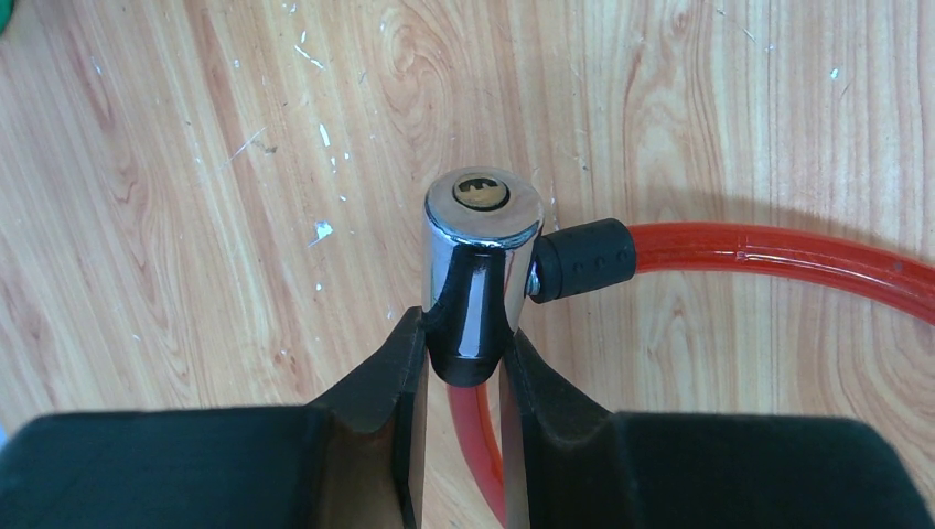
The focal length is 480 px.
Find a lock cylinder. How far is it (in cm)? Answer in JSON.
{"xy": [482, 201], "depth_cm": 10.3}
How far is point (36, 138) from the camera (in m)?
0.289
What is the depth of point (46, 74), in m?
0.266
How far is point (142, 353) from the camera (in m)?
0.313
